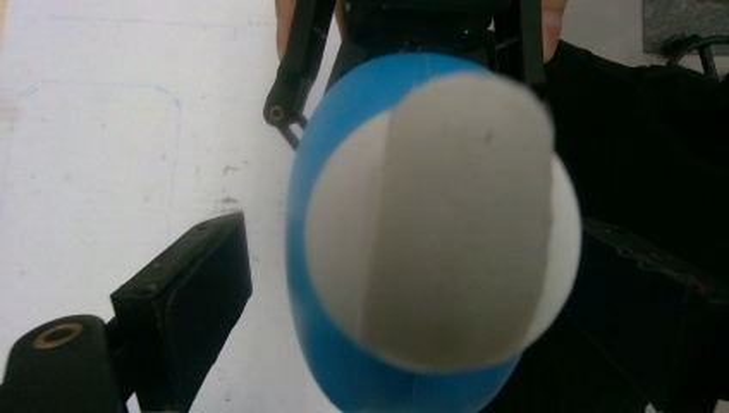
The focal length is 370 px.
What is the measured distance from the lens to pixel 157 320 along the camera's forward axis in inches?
2.43

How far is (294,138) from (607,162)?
43.1 cm

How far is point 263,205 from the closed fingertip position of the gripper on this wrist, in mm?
301

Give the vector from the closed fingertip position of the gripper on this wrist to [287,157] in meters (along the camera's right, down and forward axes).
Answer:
(-0.090, -0.059, 0.282)

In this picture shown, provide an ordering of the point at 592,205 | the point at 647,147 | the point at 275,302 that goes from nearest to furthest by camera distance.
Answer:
the point at 275,302
the point at 647,147
the point at 592,205

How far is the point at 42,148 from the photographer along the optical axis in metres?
0.396

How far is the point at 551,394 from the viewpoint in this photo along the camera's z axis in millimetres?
409

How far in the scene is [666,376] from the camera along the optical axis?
0.209 ft

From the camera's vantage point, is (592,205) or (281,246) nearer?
(281,246)

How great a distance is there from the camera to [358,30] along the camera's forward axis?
126 millimetres

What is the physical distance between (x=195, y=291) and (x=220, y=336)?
0.059 feet

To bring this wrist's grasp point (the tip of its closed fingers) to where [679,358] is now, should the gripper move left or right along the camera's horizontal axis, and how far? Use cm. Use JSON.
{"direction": "right", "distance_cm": 4.2}

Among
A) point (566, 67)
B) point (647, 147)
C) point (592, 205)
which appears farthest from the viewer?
point (566, 67)

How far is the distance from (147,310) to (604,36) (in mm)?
1386

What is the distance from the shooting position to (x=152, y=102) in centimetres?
39.9

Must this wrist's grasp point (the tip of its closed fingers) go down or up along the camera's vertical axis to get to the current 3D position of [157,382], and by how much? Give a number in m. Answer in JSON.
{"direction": "down", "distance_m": 0.024}

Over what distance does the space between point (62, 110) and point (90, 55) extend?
2.63 inches

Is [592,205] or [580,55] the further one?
[580,55]

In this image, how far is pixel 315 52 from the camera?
0.135 m

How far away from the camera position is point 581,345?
0.406 metres

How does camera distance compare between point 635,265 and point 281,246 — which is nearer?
point 635,265

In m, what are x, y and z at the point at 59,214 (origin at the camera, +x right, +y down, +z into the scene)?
(-0.322, 0.008, 0.391)

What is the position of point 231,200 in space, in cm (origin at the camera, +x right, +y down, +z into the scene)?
(-13.9, -0.6, 39.1)

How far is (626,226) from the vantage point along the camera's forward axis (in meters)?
0.415

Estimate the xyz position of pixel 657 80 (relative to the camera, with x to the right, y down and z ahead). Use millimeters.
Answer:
(354, -152, 443)

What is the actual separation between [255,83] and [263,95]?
0.016 m

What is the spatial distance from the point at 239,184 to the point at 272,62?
0.449 ft
